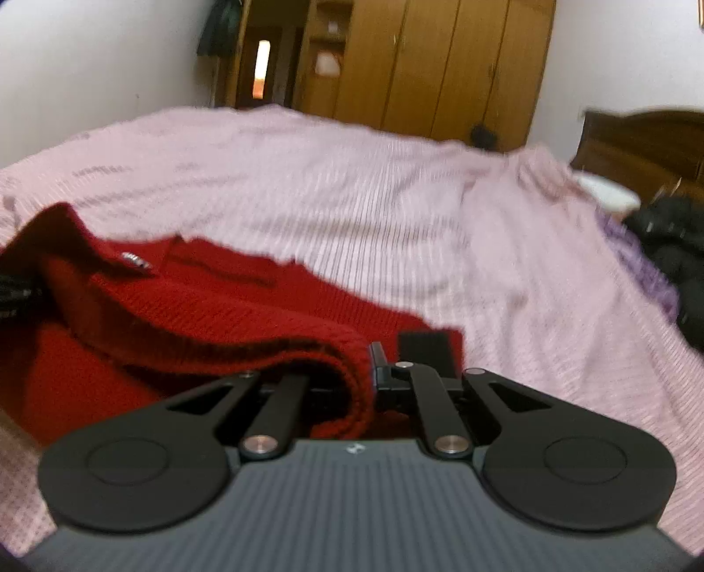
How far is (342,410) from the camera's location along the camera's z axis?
0.095 meters

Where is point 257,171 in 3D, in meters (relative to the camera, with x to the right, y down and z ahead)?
(-0.190, -0.194, 0.581)

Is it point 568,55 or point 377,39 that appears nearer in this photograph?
point 568,55

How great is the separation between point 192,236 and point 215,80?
343.1cm

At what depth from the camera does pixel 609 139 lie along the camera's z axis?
3.838 feet

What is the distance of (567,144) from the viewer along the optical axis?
1702 mm

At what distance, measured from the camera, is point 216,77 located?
2.778m

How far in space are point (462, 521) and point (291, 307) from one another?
249 mm

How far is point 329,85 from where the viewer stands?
2423 millimetres

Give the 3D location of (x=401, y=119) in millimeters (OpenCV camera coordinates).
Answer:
(348, -1226, 2391)

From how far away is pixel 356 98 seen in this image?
2.360 metres

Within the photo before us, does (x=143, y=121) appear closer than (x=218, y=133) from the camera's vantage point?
No

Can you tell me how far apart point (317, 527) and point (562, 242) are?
0.591 meters

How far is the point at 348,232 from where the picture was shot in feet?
1.317

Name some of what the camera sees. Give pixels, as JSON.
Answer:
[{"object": "wooden headboard", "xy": [647, 137]}, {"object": "small pale label", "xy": [137, 261]}]

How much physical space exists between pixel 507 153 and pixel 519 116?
34.2 centimetres

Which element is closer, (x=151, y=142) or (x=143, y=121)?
(x=151, y=142)

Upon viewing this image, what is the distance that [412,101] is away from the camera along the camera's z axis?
7.571ft
